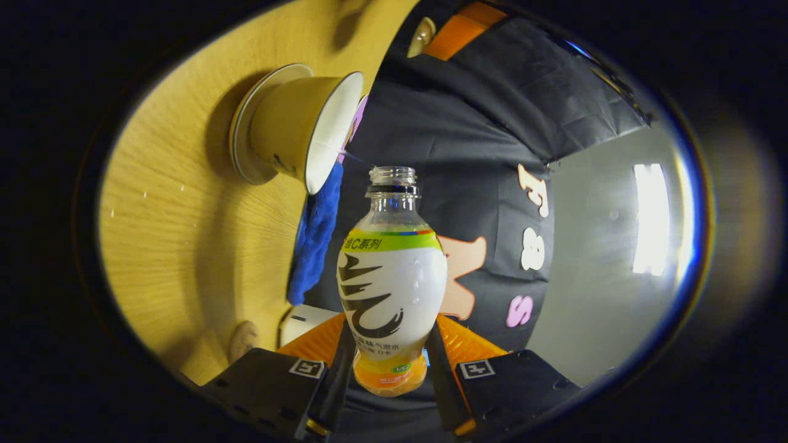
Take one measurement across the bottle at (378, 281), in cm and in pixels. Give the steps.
Real size ≈ 5.3 cm
Edge pixels: (337, 281), (446, 281)
Size in the image = 446 - 337 = 109 px
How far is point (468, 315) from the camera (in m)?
0.754
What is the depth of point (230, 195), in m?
0.112
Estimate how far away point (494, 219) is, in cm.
87.8
